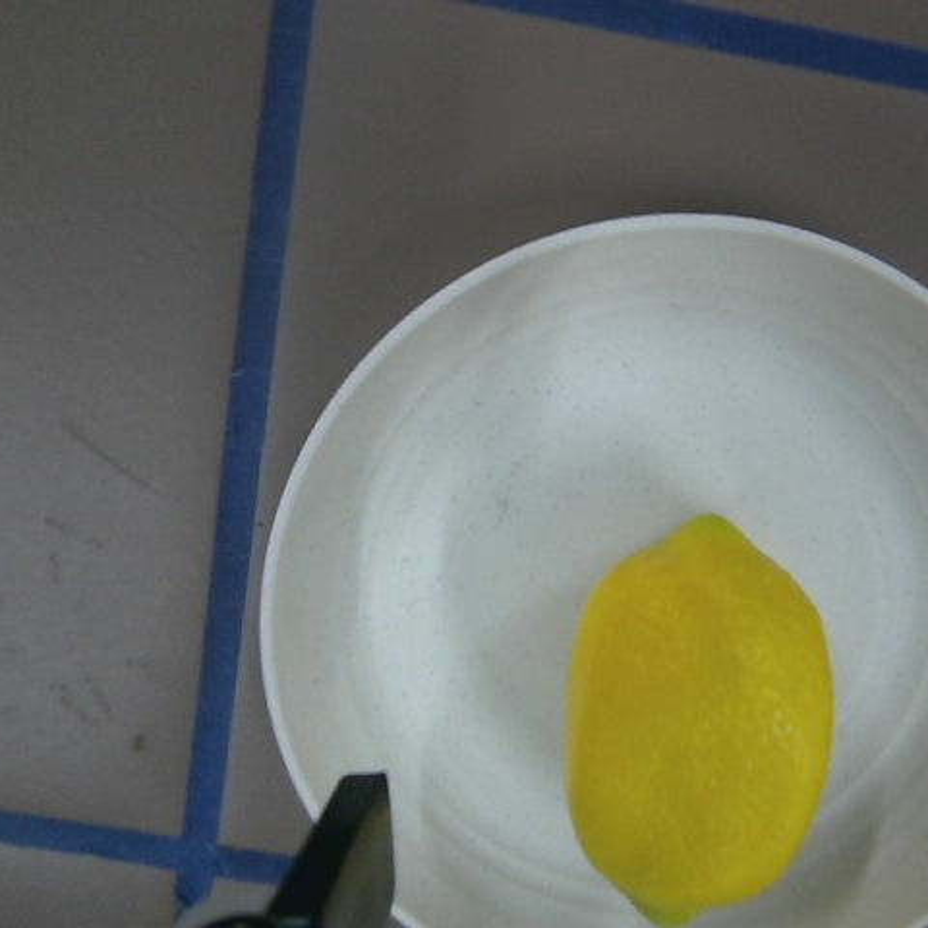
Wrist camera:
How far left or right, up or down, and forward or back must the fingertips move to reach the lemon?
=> Right 1.0 cm, up 0.4 cm and forward 2.3 cm
